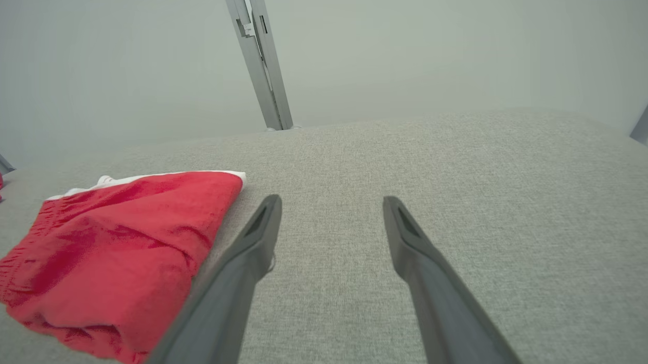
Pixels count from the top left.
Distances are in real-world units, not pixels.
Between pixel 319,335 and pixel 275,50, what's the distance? 23.5 inches.
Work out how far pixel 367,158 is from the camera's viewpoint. 11.2 inches.
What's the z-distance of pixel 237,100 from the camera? 26.0 inches.
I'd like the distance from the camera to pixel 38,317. 6.3 inches.
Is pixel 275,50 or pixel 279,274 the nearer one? Pixel 279,274.
